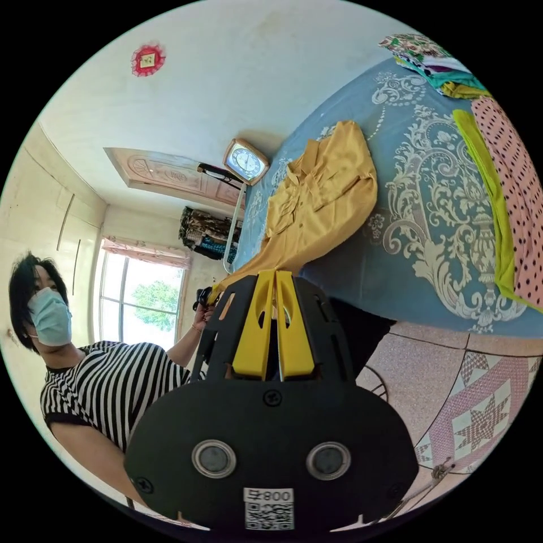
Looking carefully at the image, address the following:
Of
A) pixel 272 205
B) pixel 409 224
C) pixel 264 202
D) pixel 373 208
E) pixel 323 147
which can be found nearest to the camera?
pixel 409 224

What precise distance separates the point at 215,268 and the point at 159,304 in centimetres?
159.1

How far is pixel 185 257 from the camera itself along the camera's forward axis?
9.805ft

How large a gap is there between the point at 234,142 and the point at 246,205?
0.576 m

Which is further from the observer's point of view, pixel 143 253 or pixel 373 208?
pixel 143 253

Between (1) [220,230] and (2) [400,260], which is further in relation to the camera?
(1) [220,230]

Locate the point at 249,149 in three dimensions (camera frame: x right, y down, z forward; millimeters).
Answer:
(-181, -945, 943)

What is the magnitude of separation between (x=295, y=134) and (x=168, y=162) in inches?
56.14

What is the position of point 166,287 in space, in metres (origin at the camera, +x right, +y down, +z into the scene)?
(-2.381, 0.244, 3.049)

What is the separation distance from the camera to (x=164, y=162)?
1.244 metres

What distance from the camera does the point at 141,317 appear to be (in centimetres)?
284.2

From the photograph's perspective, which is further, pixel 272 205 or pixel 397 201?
pixel 272 205

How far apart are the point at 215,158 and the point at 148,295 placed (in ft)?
10.603

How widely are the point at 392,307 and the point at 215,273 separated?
137.44 inches

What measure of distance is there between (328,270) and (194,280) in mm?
3366

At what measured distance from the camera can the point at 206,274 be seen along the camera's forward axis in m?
3.298

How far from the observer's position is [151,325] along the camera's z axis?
2953 millimetres

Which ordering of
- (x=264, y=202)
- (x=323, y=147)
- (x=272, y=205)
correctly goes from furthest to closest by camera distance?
(x=264, y=202)
(x=272, y=205)
(x=323, y=147)

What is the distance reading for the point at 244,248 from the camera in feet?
3.851

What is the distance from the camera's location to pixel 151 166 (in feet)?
4.210

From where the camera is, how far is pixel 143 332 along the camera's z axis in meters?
2.847

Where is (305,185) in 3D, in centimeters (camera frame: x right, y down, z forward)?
(12.7, -36.5, 57.0)

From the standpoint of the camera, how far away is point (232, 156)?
3.579 feet
